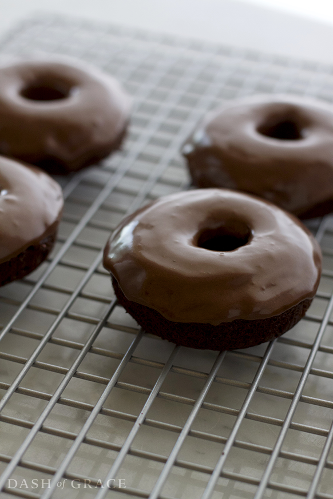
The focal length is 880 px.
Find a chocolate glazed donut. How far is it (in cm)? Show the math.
Pixel: (213, 269)
Endpoints: (103, 260), (318, 276)
Size in the image = √((318 − 103)² + (276 − 260)²) = 216 px
Actual size ≈ 7.9 cm
Distance = focal length × actual size ÷ size in the image = 880 × 7.9 ÷ 216 = 32.2 cm
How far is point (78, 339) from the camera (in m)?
0.342
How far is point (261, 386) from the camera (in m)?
0.324
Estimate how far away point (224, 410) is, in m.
0.310
